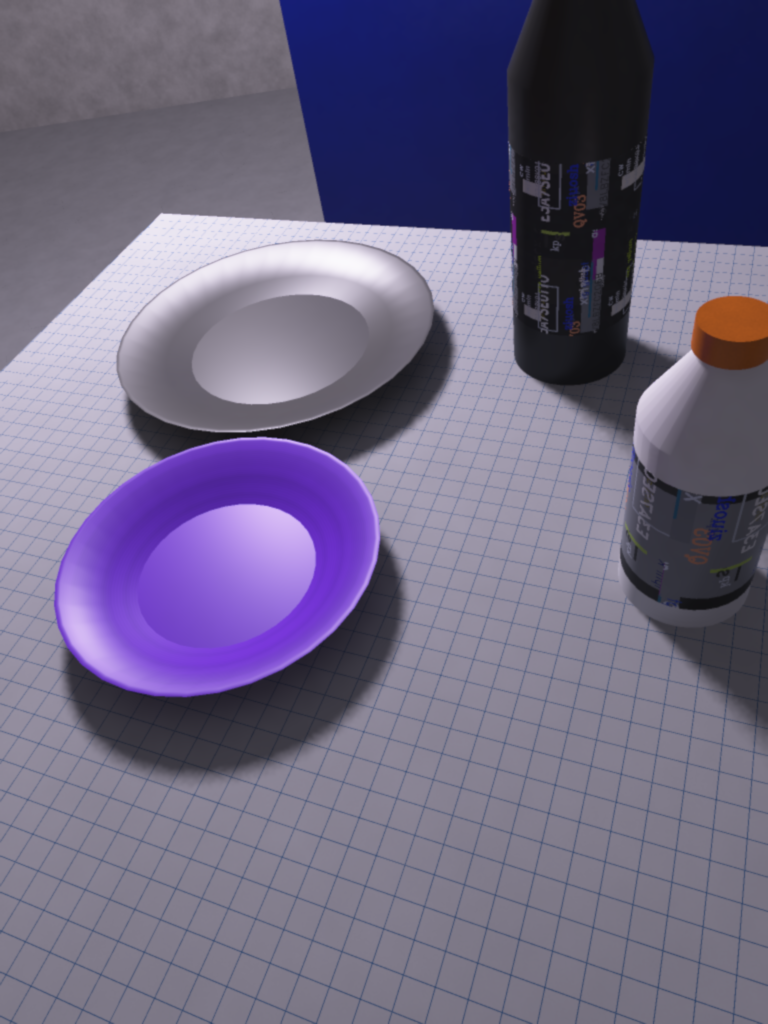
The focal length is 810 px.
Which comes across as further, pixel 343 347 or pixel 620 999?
pixel 343 347

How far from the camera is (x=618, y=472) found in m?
0.480

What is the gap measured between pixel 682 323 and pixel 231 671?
39.1cm

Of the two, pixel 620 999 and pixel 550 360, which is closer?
pixel 620 999

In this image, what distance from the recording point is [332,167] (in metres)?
1.084

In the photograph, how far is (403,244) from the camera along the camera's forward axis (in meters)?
0.693

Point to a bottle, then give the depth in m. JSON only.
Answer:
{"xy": [701, 473], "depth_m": 0.328}

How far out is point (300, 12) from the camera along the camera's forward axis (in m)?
0.951

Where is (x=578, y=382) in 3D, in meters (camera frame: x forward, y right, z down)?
(0.537, 0.129, -0.086)

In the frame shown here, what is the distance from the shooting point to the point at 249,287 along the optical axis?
662 millimetres

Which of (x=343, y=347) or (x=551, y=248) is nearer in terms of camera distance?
(x=551, y=248)

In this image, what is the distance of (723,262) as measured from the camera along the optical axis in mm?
610

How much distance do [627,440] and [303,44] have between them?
0.749 metres

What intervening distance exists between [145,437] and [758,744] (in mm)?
420

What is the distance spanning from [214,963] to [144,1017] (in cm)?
3.2

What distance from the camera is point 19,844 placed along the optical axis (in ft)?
1.231

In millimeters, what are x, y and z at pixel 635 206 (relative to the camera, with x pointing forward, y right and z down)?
(463, 144, -175)

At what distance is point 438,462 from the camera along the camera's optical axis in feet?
1.664
